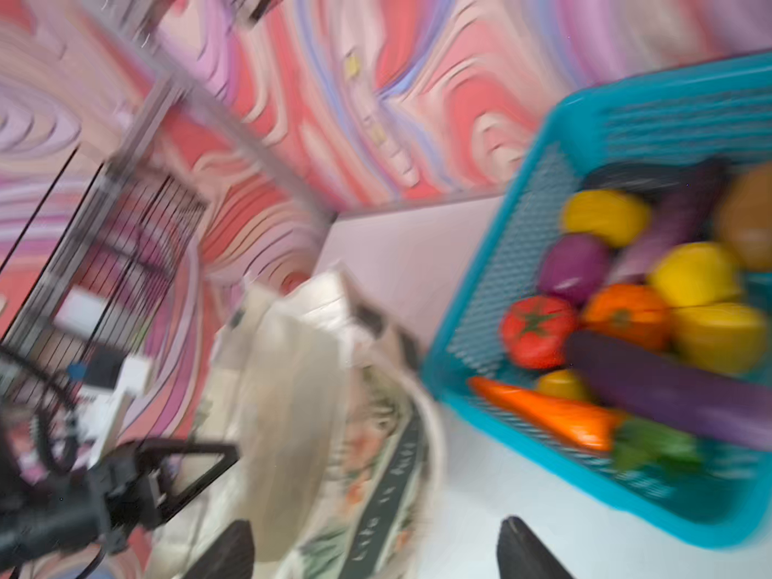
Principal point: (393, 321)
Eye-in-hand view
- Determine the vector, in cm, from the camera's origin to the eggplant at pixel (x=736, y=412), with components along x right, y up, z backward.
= (20.5, -4.5, -21.0)
